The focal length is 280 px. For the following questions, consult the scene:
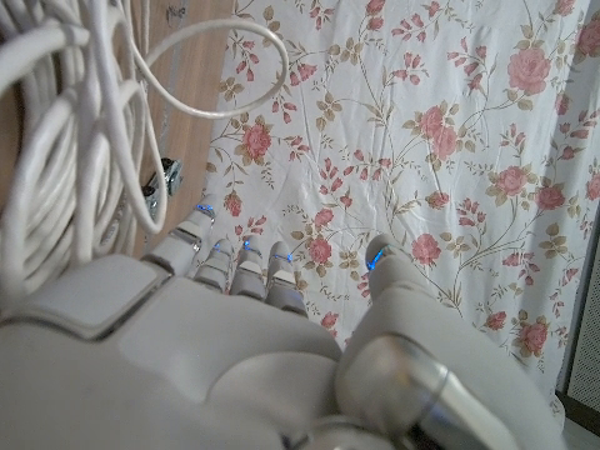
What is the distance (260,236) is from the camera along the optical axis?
0.564m

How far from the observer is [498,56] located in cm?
62.1

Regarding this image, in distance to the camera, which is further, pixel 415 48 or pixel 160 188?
pixel 415 48

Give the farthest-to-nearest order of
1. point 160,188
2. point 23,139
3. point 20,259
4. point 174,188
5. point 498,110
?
1. point 498,110
2. point 174,188
3. point 160,188
4. point 23,139
5. point 20,259

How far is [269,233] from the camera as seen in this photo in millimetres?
567

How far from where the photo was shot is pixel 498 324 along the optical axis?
66.3 centimetres

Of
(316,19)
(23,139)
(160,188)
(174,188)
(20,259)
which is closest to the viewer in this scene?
(20,259)

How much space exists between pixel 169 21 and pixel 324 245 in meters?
0.441

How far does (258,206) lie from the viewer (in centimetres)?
56.0

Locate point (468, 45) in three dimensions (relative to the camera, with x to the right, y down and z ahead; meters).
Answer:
(0.328, -0.328, 0.613)

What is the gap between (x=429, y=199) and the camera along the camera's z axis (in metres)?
0.624

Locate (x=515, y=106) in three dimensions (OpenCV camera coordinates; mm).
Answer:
(428, -219, 630)

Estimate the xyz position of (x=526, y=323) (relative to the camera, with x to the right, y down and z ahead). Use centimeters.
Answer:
(49.8, 20.4, 68.4)

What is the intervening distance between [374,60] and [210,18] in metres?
0.341

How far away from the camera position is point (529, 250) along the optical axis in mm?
684

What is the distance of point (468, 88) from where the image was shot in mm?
618

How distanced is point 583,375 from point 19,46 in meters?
1.810

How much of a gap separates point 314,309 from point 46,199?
537 millimetres

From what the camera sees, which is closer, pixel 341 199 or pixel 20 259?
pixel 20 259

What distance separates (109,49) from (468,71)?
0.701m

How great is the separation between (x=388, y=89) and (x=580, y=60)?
16.37 inches

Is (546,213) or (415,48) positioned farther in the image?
(546,213)

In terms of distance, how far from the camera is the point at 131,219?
0.179 meters
